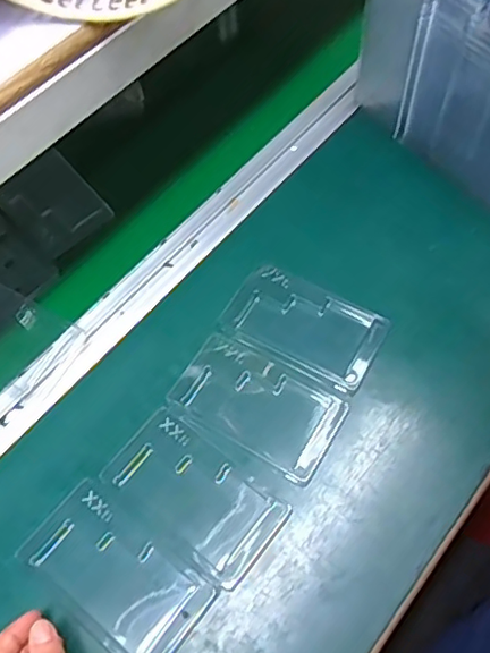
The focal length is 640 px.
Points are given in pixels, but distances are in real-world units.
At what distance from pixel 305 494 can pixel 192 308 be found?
0.651ft

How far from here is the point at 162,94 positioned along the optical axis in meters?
0.813

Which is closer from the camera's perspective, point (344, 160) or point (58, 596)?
point (58, 596)

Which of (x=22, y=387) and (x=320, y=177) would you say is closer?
(x=22, y=387)

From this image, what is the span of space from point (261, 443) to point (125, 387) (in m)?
0.125

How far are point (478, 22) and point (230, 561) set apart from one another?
0.445m

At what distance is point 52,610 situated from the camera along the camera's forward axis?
435 millimetres

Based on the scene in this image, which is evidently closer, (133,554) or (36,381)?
(133,554)

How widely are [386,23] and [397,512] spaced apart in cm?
42.0

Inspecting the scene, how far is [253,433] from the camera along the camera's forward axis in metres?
0.491

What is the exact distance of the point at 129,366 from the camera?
54.4cm

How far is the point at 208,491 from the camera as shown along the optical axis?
47.3 centimetres

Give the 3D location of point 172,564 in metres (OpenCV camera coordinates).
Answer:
(-0.051, 0.167, 0.450)

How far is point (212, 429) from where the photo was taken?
49.0cm

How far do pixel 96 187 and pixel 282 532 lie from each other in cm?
52.3

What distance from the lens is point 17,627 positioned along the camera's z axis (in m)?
0.403

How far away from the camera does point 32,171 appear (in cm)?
59.0

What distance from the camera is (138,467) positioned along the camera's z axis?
18.84 inches

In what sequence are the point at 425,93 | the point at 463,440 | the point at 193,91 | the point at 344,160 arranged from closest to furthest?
1. the point at 463,440
2. the point at 425,93
3. the point at 344,160
4. the point at 193,91

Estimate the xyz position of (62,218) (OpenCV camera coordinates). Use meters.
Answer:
(-0.168, -0.100, 0.590)

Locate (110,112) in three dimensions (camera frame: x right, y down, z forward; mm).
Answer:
(-170, -271, 810)

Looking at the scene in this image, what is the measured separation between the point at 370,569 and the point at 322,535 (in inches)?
1.55

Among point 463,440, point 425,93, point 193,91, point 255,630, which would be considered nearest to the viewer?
point 255,630
